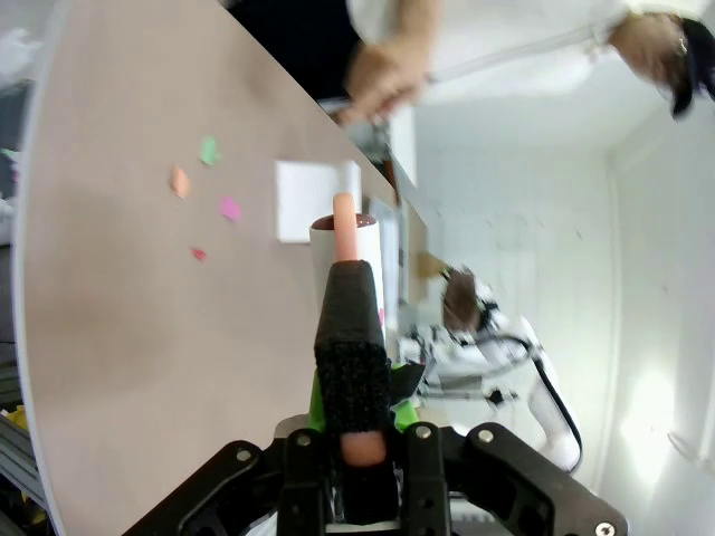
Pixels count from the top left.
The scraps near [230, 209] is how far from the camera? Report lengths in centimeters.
Maybe 40.5 cm.
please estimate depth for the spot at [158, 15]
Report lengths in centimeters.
25.8 cm or so.
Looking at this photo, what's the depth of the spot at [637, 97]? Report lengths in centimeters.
Roughly 253.5 cm from the viewpoint.
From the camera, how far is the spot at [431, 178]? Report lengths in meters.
About 4.339 m from the camera.
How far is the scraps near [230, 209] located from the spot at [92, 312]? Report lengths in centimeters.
approx 20.5 cm
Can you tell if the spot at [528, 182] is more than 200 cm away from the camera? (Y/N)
Y
